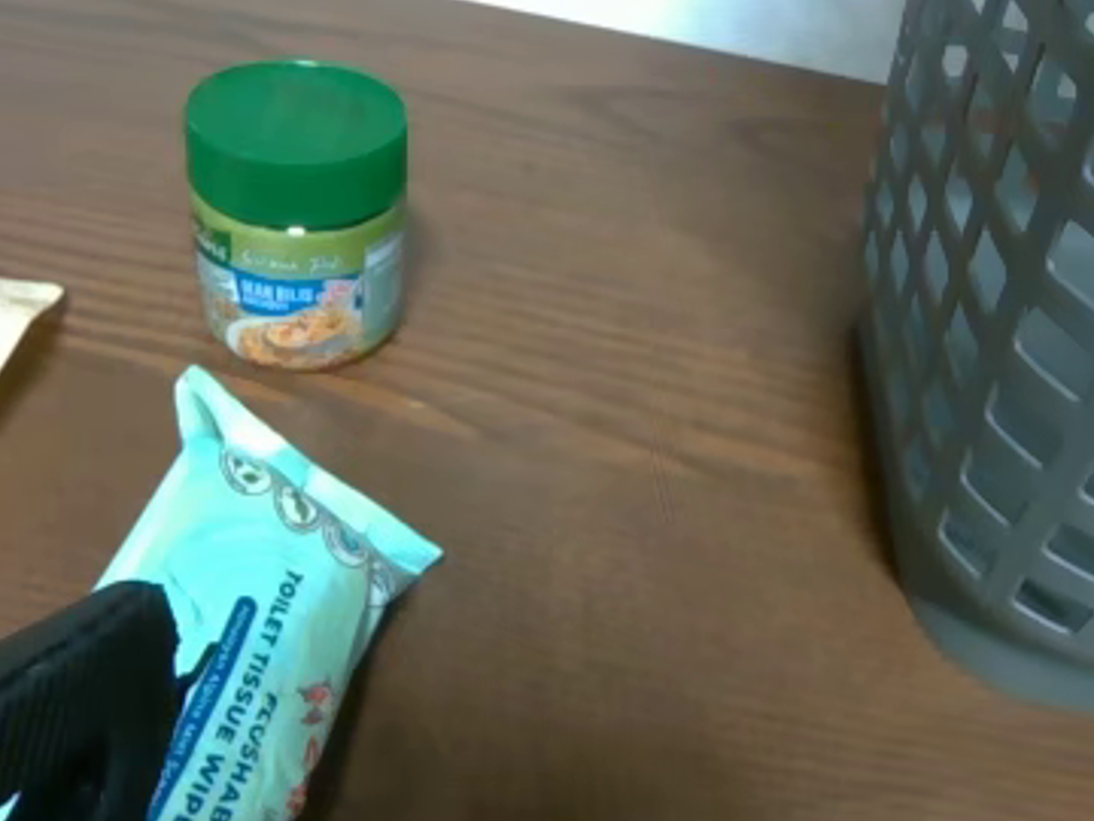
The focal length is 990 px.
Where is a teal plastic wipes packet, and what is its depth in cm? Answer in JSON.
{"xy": [281, 561], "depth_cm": 22.4}
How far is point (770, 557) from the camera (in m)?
0.310
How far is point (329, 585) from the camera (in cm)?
23.1
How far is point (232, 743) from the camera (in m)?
0.194
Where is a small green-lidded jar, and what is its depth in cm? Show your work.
Position in the image: (296, 123)
Edge pixels: (296, 62), (296, 366)
Size in the image = 366 − 62 = 304 px
Actual size ≈ 9.9 cm
Distance from the camera = focal length × actual size ÷ size in the image = 990 × 9.9 ÷ 304 = 32.2 cm
